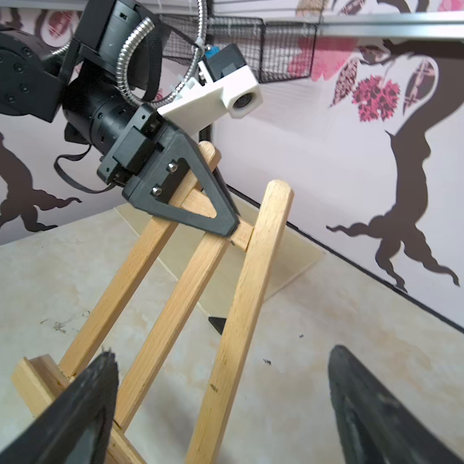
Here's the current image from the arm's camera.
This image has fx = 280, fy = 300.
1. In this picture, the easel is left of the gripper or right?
Left, no doubt.
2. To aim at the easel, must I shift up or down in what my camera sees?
It has to go down to point at the easel.
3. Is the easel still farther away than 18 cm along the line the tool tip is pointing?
No.
